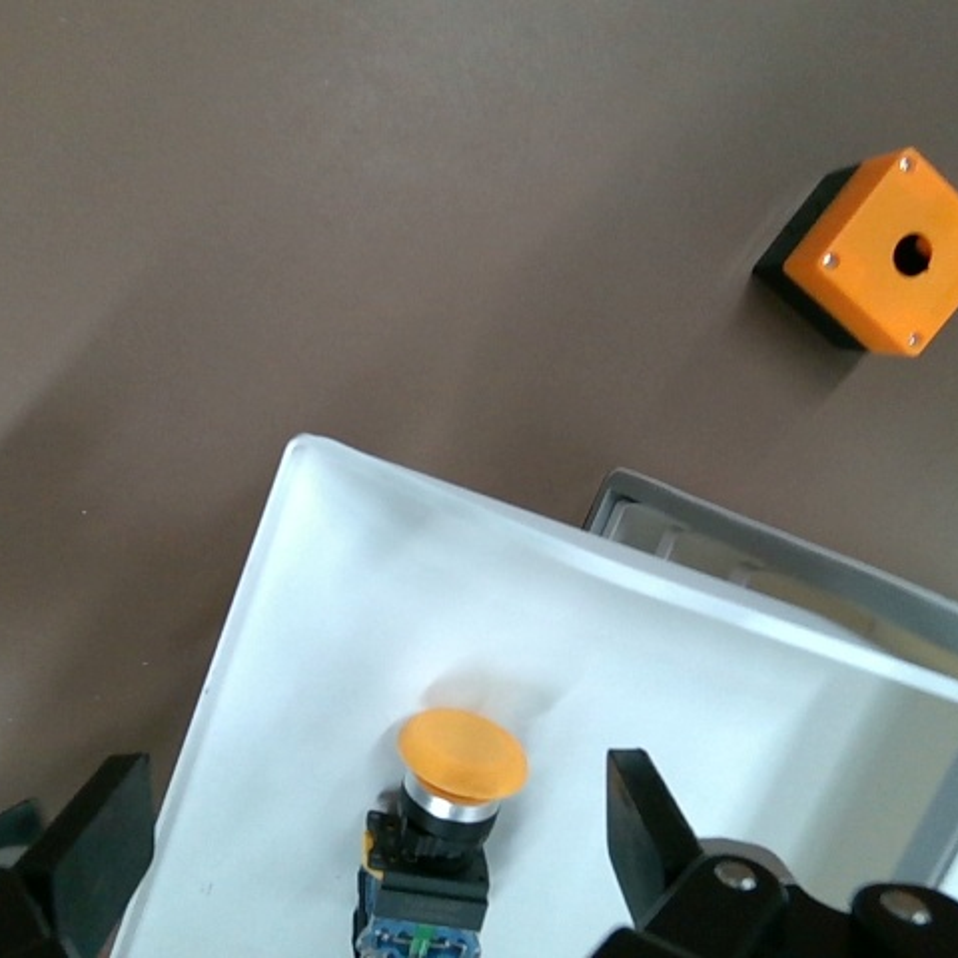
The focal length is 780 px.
side shift to align with the orange-yellow cap (centimetres; count left as positive) ... -2
remaining stroke from the jaw tips to the orange-yellow cap (centimetres) ... 5
